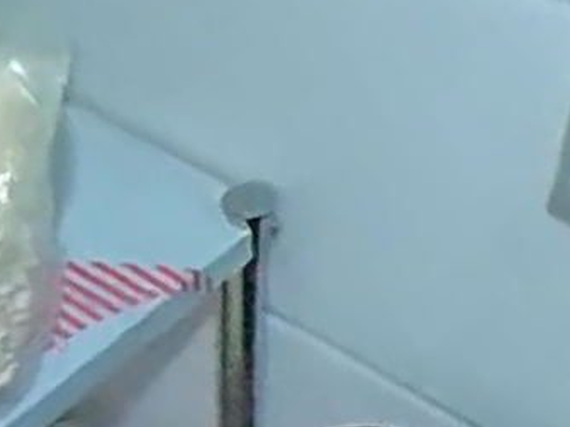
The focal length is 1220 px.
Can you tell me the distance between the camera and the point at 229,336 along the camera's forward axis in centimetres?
83.1

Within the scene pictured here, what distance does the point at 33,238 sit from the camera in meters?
0.658

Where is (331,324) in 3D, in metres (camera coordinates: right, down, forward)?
(0.031, 0.074, 0.826)

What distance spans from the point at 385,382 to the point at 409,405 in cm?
2.2

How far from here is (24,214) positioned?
63.4 centimetres

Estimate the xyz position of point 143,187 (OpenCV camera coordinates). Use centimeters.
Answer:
(-10.5, -2.0, 90.3)

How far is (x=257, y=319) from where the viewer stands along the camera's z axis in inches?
32.12

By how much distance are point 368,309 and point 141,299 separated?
18.5 cm

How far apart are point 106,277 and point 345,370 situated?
20.0cm

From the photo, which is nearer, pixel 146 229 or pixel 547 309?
pixel 547 309

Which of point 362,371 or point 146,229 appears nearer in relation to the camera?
point 362,371

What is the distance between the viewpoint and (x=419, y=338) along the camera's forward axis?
0.826 m

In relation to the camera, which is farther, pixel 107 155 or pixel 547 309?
pixel 107 155

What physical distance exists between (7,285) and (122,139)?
302mm

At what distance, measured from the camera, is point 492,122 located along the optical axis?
2.719 ft

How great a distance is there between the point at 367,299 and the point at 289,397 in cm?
8.8

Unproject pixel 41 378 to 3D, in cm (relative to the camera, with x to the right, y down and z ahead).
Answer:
(-13.0, 8.9, 64.4)

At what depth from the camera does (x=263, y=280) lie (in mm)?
796

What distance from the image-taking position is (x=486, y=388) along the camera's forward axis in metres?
0.808

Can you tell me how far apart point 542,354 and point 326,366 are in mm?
138

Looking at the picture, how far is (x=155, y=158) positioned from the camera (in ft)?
2.947
